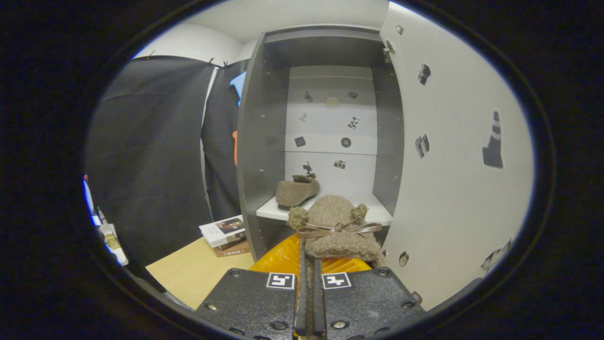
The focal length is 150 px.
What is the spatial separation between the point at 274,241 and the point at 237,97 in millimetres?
1026

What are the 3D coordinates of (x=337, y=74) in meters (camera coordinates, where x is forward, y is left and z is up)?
(0.521, -0.134, 0.485)

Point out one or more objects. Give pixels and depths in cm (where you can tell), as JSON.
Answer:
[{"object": "fuzzy brown shoe", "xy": [336, 226]}, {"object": "grey shoe cabinet", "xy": [262, 141], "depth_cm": 41.3}, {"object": "wooden floor", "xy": [198, 271]}]

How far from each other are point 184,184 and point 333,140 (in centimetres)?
100.0

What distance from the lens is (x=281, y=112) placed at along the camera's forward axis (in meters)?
0.53

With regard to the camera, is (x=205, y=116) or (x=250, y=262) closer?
(x=250, y=262)

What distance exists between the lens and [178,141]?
716 millimetres

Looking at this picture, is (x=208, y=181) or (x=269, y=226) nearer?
(x=269, y=226)

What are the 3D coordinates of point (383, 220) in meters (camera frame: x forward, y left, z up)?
(0.334, -0.197, -0.145)

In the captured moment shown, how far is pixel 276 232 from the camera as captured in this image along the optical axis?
1.793 feet

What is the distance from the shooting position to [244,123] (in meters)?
0.32

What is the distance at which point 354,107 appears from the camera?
1.753ft

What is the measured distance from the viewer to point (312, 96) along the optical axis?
0.56 m

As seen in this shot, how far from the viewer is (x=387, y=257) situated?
11.25 inches

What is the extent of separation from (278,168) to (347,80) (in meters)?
0.52

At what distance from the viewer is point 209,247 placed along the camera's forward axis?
557mm

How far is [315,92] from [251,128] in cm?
36.6

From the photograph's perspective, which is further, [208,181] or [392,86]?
[208,181]
